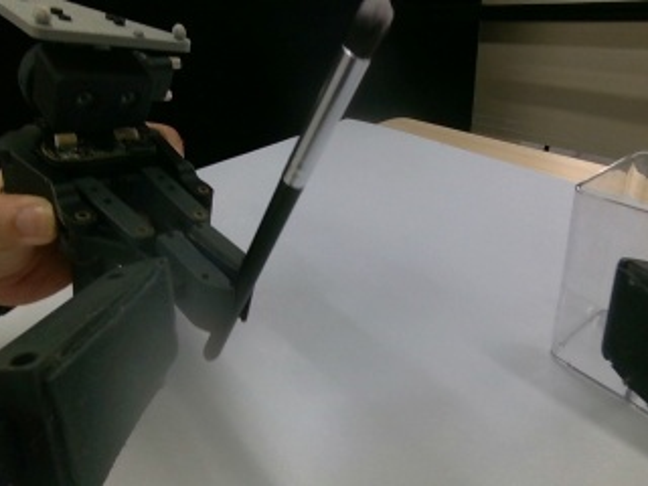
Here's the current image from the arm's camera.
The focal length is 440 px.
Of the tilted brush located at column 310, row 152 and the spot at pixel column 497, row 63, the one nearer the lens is the tilted brush located at column 310, row 152.
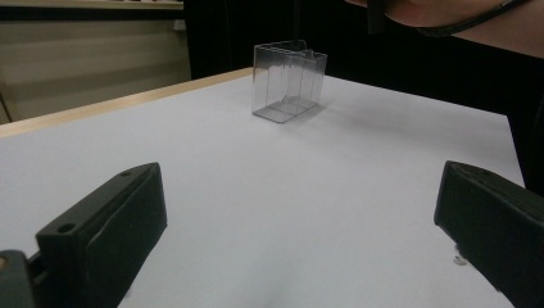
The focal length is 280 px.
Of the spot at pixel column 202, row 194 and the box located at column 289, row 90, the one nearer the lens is the spot at pixel column 202, row 194.
